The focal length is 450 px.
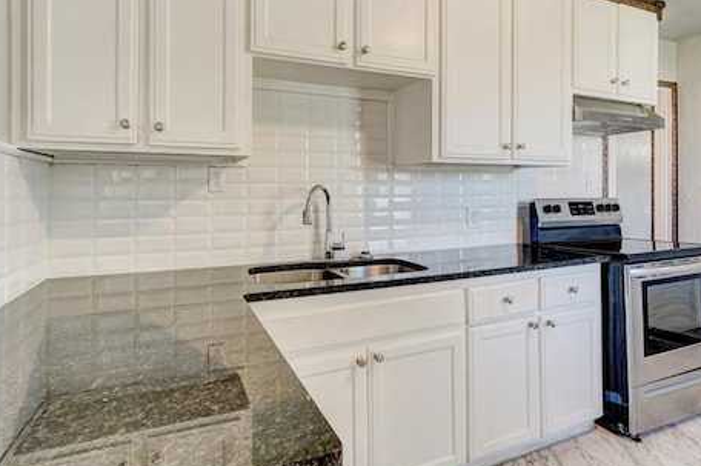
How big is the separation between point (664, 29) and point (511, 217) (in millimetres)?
2094

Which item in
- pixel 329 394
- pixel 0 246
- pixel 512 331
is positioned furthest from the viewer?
pixel 512 331

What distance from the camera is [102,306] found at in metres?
1.43

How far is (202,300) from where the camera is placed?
147cm

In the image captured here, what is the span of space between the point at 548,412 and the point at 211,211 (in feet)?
5.89

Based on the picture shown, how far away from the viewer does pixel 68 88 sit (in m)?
1.52

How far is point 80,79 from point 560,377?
91.5 inches

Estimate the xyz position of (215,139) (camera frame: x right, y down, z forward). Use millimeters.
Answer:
(-495, -351, 1689)

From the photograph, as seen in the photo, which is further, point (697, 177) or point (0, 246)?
point (697, 177)

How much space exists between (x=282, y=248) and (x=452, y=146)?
941 millimetres

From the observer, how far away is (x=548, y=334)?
82.9 inches

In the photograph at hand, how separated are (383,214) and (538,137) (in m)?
0.92

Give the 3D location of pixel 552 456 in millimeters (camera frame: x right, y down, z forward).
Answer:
(940, 1026, 2138)

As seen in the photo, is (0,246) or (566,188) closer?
(0,246)

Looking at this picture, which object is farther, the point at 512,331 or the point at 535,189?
the point at 535,189

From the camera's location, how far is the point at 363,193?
233 centimetres

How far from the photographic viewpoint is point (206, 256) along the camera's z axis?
203 cm

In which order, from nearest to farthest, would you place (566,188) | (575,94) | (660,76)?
(575,94), (566,188), (660,76)

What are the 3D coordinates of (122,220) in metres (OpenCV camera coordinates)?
(-0.93, -0.06, 1.90)

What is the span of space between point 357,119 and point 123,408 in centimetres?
183

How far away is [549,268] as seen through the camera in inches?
81.6

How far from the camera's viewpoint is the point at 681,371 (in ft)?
7.67

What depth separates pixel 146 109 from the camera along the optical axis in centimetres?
160
